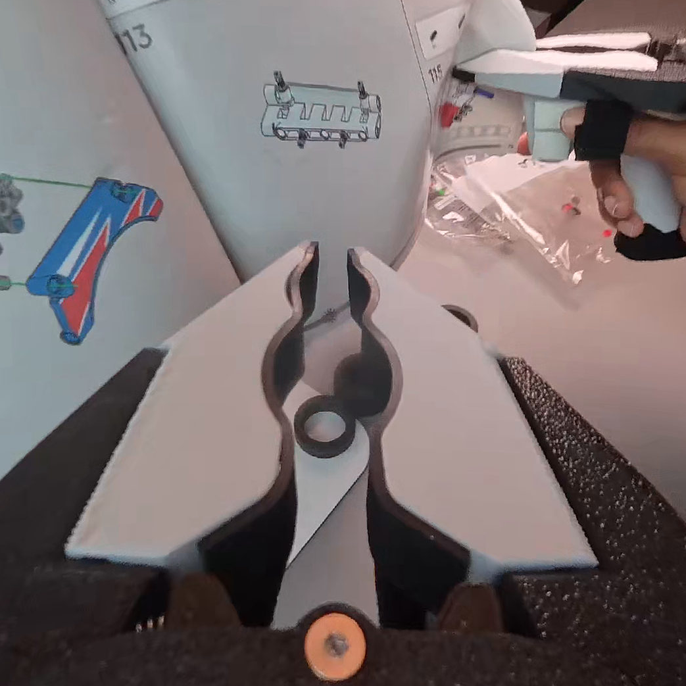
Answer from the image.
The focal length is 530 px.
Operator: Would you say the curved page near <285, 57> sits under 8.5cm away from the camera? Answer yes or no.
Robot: No
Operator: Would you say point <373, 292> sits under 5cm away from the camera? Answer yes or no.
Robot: No
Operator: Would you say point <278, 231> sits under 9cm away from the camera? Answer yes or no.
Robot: No
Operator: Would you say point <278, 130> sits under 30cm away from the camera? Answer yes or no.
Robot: Yes
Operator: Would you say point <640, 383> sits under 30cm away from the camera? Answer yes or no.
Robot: No
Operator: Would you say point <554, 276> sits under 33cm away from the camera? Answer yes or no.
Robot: No
